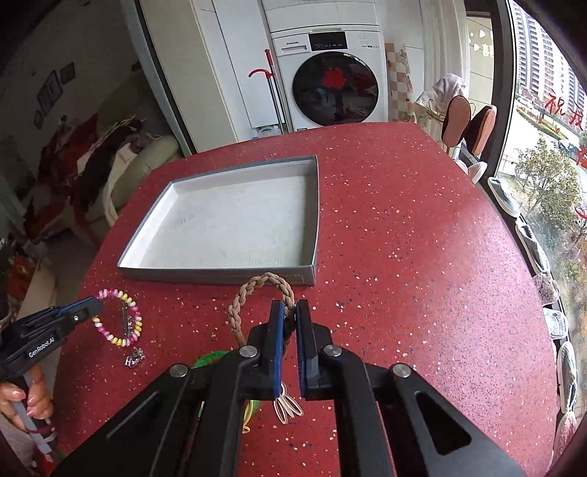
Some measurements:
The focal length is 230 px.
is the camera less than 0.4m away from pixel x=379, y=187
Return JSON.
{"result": true}
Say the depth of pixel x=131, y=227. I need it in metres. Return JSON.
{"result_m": 0.400}
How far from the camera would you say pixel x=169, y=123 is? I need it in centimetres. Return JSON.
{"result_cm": 99.2}
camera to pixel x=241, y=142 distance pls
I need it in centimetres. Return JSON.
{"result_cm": 52.0}
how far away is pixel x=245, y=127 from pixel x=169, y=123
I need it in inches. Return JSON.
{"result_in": 18.3}
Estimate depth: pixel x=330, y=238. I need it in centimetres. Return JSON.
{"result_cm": 27.0}
